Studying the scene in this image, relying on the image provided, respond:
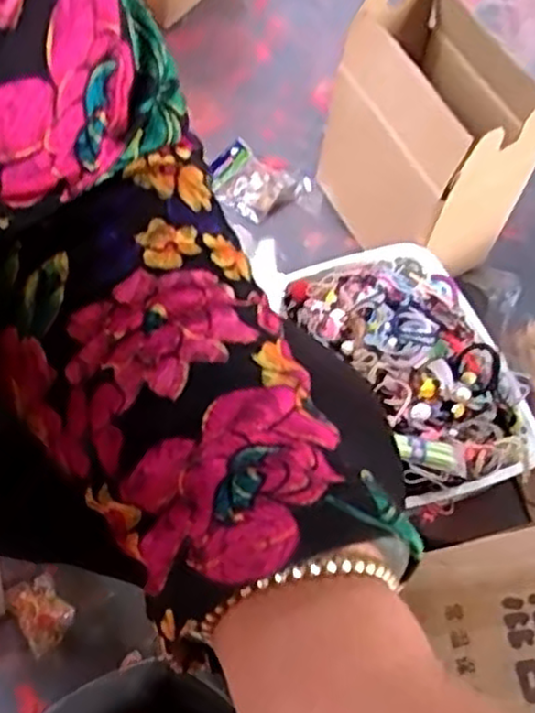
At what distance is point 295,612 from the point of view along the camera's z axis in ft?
0.551

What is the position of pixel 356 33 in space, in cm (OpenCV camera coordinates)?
(8.5, -34.0, 93.2)

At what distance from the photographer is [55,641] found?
640 mm

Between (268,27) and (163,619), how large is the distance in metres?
1.236

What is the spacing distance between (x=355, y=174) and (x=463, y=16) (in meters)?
0.180

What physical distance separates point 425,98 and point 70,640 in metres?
0.661

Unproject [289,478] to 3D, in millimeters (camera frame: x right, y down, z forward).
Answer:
(5, 33, 184)

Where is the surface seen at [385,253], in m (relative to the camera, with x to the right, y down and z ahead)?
(0.122, -0.099, 0.877)

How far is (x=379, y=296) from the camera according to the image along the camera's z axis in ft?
2.595

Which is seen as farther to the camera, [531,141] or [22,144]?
[531,141]

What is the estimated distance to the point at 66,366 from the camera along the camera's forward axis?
0.236m

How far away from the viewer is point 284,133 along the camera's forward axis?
3.657ft

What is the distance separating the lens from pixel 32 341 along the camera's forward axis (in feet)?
0.813

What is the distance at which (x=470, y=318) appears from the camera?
830mm

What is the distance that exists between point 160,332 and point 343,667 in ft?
0.387

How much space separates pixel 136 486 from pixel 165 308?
0.204 ft

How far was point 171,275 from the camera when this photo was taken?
9.71 inches

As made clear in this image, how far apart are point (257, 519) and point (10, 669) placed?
1.941 ft

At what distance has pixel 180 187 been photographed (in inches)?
10.98
